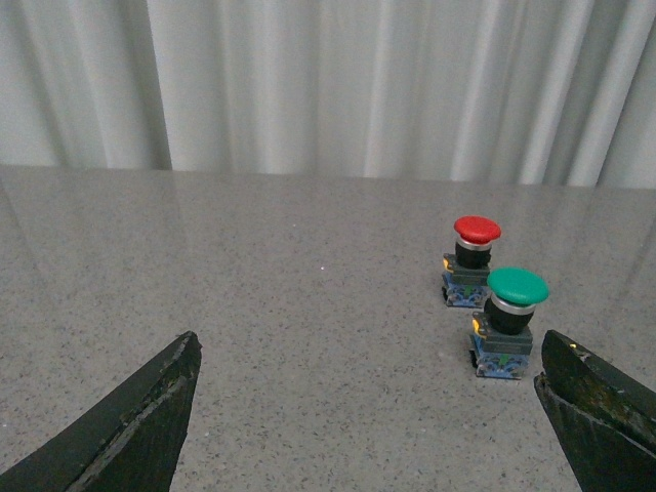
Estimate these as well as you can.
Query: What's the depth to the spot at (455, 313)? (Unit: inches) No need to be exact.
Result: 14 in
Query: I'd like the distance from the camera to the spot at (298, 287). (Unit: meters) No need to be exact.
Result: 0.39 m
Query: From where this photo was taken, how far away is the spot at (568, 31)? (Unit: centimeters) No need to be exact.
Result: 56 cm
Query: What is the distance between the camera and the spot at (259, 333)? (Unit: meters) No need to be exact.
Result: 0.33 m
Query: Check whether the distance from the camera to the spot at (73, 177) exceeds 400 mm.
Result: Yes
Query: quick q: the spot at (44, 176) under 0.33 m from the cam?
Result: No
